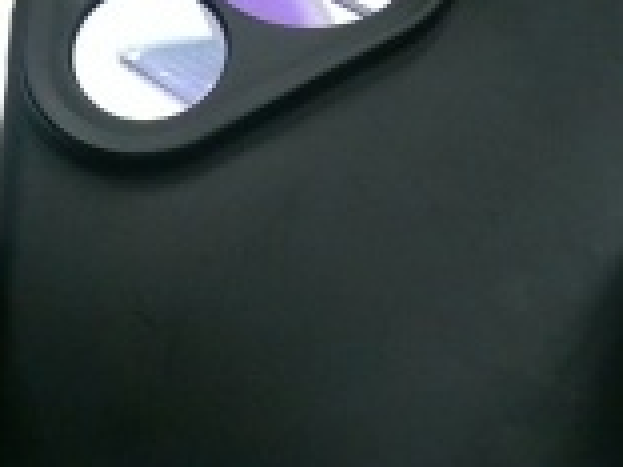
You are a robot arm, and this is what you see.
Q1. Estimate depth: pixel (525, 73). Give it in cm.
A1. Roughly 9.9 centimetres

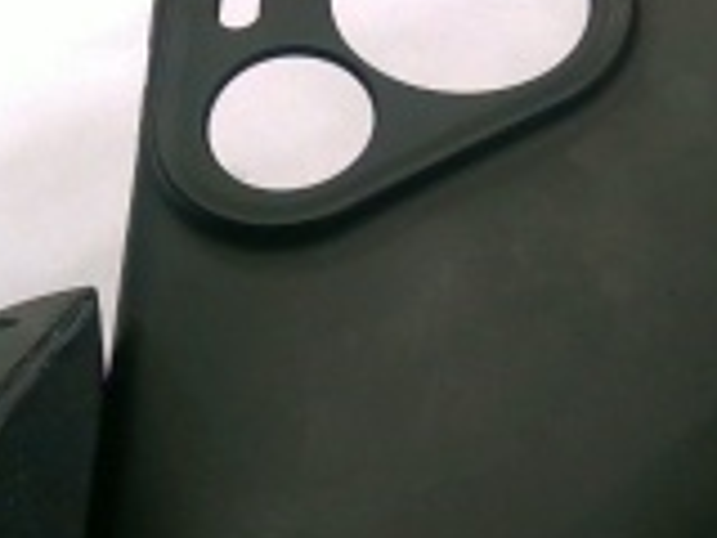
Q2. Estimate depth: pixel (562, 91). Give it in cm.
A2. Roughly 9.8 centimetres

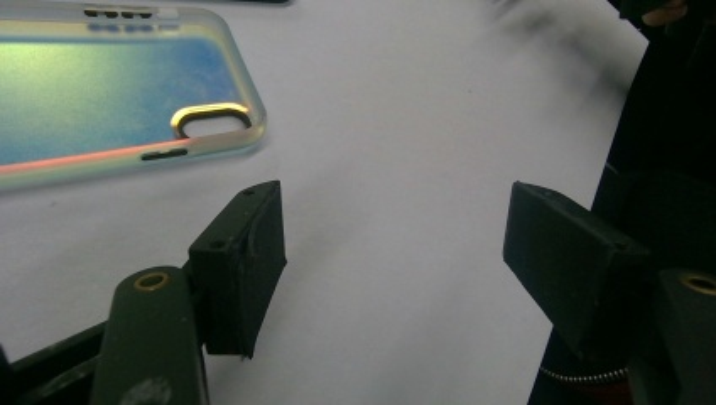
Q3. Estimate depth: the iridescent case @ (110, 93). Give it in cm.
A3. Roughly 14.4 centimetres

